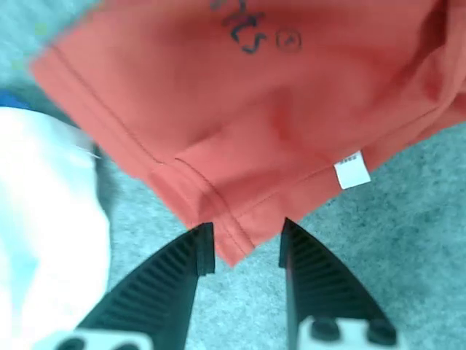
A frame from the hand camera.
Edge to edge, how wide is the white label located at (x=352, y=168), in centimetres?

1.6

